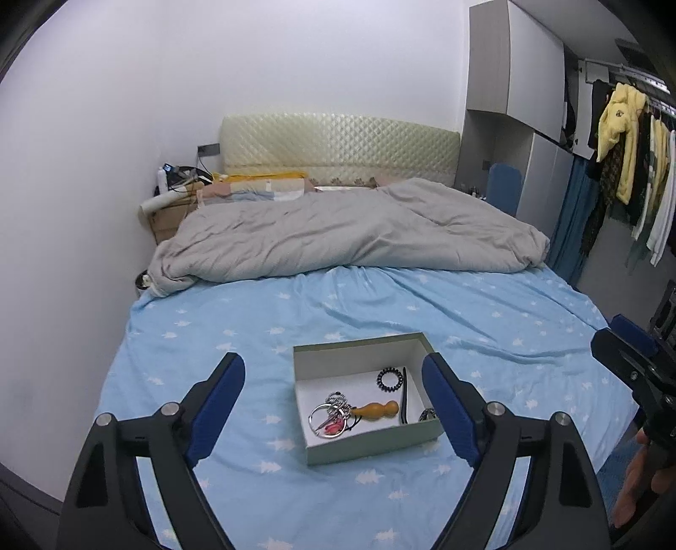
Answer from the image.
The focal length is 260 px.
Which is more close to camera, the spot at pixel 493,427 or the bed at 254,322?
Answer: spot at pixel 493,427
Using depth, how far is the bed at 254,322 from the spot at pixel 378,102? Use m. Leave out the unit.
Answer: 1.75
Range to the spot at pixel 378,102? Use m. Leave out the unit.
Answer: 1.53
